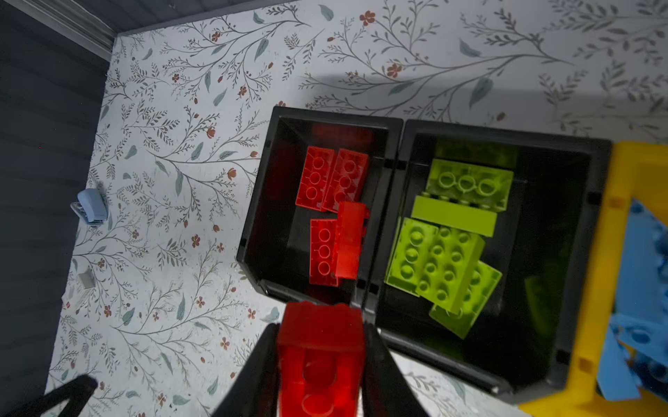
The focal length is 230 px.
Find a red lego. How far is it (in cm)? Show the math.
Pixel: (321, 361)
Endpoints: (278, 359), (365, 359)
Size in the image = 365 - 278 = 87 px
True size: about 2.8 cm
Distance = focal length * true size / size in the image = 230 * 2.8 / 87 = 7.4 cm
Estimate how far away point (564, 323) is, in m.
0.138
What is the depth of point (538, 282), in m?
0.170
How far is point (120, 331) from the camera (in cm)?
35.7
